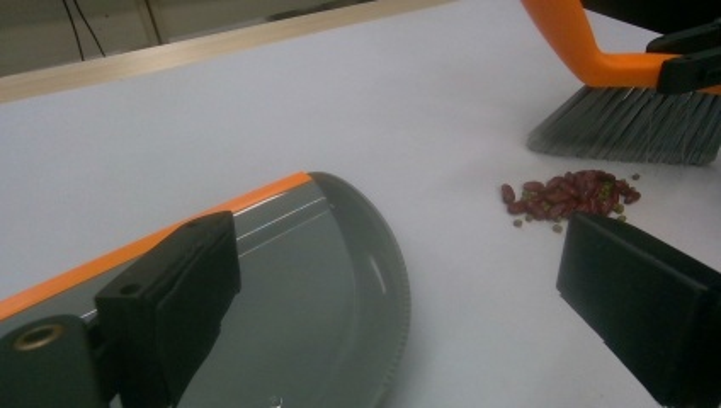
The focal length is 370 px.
<question>I want to know how far the bristles near (x=630, y=123) is from the camera. I need it in millimeters.</question>
<answer>288 mm</answer>
<question>Quick one: depth of the spot at pixel (x=461, y=56)? I need it in millimeters.</question>
<answer>394 mm</answer>
<question>the depth at the dustpan near (x=323, y=281)? I need it in millimeters.</question>
<answer>192 mm</answer>
